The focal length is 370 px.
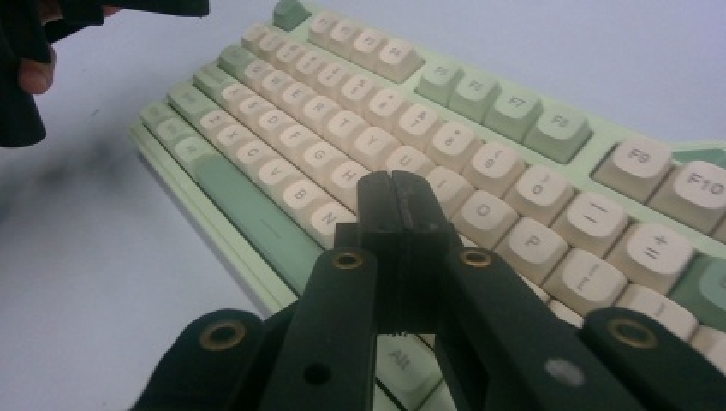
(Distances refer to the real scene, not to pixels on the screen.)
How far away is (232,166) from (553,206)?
137 mm

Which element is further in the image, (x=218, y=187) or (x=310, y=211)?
(x=218, y=187)

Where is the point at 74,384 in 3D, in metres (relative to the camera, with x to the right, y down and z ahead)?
(-0.122, 0.076, 0.156)

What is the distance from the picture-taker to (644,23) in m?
0.218

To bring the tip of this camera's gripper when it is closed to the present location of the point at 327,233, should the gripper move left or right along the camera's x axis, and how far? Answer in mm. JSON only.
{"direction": "left", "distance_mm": 22}

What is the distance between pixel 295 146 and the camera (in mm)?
169

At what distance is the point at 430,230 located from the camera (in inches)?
3.12

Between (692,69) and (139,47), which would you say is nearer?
(692,69)

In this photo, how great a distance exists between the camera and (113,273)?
18.6 cm

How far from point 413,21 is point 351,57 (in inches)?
3.67

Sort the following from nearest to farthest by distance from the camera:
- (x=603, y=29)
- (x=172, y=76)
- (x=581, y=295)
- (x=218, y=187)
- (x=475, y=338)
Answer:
(x=475, y=338)
(x=581, y=295)
(x=218, y=187)
(x=603, y=29)
(x=172, y=76)

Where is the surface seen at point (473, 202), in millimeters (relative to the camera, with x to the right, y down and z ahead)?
(40, -1, 134)

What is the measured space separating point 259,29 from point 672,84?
229mm

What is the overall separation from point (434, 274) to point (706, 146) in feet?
0.401

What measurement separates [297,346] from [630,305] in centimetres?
10.1

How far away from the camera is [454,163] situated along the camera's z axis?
14.7 cm

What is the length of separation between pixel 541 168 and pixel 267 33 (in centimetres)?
17.5

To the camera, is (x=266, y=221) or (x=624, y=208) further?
(x=266, y=221)

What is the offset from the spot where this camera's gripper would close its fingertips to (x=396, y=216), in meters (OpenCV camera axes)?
(-0.001, -0.004, -0.027)

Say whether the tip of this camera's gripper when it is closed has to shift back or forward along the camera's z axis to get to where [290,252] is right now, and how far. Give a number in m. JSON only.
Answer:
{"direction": "forward", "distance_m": 0.029}

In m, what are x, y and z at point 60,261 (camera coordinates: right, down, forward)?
(-0.161, 0.030, 0.197)

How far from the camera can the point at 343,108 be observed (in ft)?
0.594

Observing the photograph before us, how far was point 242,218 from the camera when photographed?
0.156 metres

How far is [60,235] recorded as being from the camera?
0.680ft

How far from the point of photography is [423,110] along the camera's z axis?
159 millimetres

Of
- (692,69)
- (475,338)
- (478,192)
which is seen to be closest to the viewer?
(475,338)

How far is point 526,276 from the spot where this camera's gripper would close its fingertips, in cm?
4.8
